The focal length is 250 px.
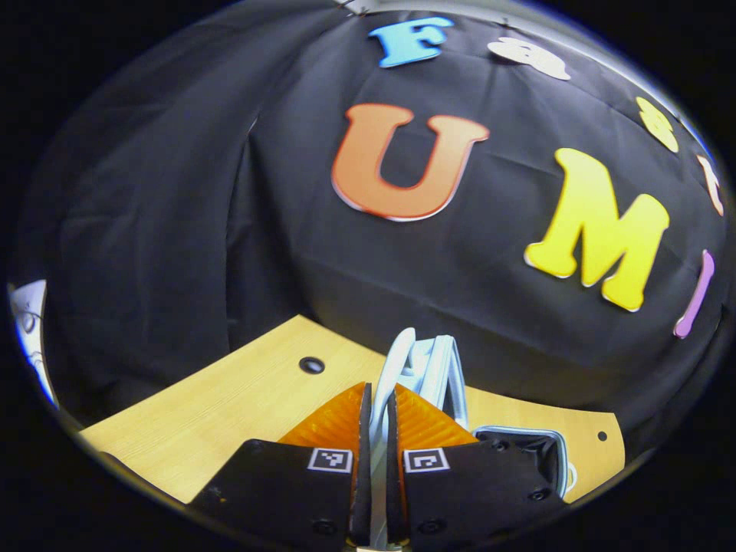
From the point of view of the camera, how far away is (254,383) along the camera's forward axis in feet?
1.132

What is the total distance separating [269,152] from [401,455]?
610 millimetres

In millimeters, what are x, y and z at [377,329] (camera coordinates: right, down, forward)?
(20, 132, 518)

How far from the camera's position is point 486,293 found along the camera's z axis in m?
0.417

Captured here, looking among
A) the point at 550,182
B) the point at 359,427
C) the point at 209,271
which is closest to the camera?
the point at 359,427

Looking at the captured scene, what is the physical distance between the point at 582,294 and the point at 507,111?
1.459 feet

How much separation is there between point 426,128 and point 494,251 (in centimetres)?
30.6

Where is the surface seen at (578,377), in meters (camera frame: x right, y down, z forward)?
(0.493, 0.276, 0.362)

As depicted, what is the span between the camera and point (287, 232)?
0.522 meters

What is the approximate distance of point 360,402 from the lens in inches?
4.40

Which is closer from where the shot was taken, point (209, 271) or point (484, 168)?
point (484, 168)

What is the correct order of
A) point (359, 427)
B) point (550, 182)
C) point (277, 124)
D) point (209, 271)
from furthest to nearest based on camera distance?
point (209, 271) > point (277, 124) > point (550, 182) > point (359, 427)

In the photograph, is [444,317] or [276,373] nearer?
[276,373]

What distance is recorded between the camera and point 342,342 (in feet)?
1.736

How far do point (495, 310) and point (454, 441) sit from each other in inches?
15.99

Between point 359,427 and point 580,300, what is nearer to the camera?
point 359,427

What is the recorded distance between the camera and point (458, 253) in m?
0.423

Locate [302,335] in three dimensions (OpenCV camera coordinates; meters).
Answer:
(-0.147, 0.149, 0.512)

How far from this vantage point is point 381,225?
18.26 inches

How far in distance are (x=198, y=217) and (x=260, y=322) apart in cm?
35.8

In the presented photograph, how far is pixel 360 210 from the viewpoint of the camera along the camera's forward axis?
18.49 inches

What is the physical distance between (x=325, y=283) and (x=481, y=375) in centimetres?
42.4

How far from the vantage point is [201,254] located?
47.9 cm
